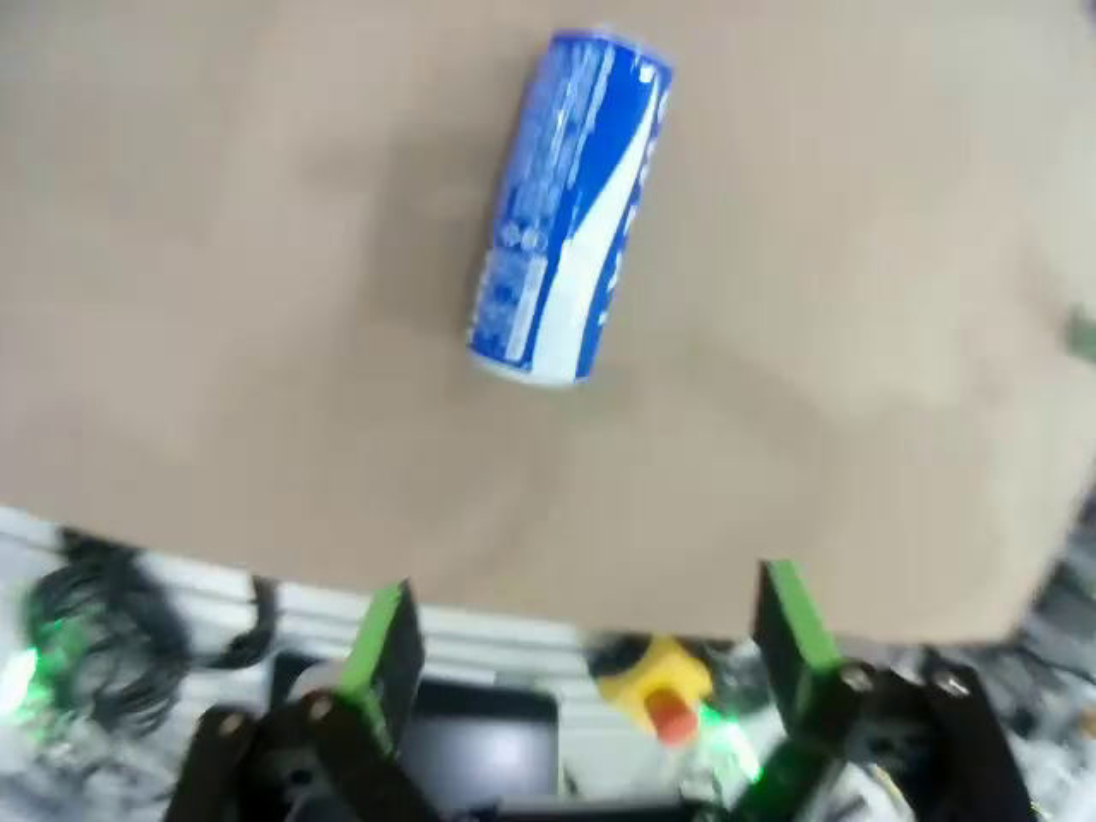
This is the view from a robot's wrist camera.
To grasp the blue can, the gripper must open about 2 inches.
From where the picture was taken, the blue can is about 8 inches away.
